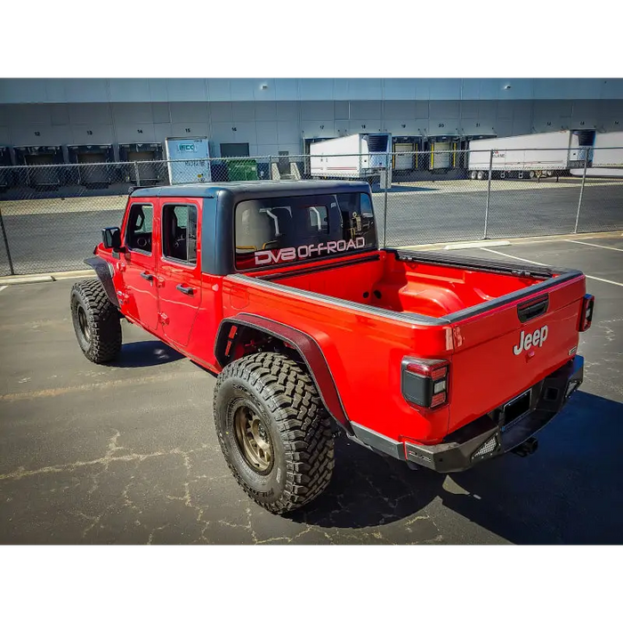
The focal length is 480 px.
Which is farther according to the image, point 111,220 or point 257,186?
point 111,220

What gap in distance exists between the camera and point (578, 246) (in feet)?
38.0

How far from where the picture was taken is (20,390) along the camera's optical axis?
4.96m

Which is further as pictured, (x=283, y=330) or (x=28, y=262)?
(x=28, y=262)

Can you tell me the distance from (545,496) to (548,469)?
34 centimetres

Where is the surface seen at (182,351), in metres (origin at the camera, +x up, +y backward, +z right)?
(-0.36, -4.25, -1.15)

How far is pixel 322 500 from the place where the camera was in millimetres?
3209

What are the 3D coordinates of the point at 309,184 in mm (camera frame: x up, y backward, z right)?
(1067, -4008, -19)

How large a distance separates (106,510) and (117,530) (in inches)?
9.8

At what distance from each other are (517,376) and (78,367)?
477cm

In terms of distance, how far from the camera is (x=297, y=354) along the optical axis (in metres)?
3.38

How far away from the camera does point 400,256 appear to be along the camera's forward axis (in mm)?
4508

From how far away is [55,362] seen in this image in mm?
5652

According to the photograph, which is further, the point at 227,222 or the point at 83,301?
the point at 83,301

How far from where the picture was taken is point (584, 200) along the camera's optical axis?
21875mm

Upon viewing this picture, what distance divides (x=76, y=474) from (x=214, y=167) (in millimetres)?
34052

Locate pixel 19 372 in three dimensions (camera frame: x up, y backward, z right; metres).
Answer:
(-0.69, -5.42, -3.32)

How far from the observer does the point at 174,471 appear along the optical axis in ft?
11.7

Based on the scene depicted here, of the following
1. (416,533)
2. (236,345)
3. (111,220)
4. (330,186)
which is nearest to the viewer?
(416,533)

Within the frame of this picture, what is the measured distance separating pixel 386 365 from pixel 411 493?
1289 millimetres

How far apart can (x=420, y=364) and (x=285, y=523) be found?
1.48m

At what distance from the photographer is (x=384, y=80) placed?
39812 millimetres

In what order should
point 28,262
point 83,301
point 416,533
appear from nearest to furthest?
point 416,533
point 83,301
point 28,262
